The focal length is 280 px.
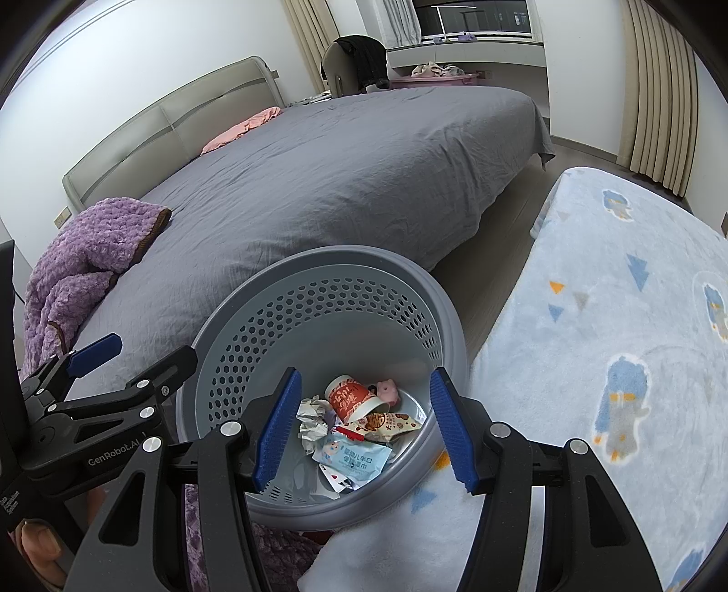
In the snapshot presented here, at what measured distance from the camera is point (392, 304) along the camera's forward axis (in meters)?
0.30

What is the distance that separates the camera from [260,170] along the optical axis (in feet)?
1.84

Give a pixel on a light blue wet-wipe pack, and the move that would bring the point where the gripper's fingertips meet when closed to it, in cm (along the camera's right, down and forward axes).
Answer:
(357,460), offset (-1.1, 15.5, 19.4)

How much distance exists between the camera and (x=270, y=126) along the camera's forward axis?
1.24 m

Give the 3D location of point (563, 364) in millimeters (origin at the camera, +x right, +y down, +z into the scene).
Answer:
(147, 40, 167)

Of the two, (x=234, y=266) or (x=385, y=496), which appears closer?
(x=385, y=496)

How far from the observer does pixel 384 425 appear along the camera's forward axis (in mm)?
346

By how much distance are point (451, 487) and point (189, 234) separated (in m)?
0.55

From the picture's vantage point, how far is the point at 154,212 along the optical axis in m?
0.53

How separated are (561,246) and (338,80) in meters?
2.00

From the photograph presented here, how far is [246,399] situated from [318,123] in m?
0.94

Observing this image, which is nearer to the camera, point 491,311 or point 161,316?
point 161,316

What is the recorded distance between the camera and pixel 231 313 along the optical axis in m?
0.29

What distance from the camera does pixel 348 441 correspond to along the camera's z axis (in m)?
0.34

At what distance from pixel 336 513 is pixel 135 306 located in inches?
16.87

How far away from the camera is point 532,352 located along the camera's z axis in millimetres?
182

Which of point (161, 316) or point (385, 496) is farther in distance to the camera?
point (161, 316)

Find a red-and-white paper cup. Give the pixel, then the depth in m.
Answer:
(353,397), 0.383 m

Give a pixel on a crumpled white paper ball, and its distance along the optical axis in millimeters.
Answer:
[314,421], 356 millimeters

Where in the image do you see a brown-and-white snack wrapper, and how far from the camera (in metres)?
[387,424], 0.348 metres

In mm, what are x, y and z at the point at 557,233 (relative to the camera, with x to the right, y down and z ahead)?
(213, -86, 248)
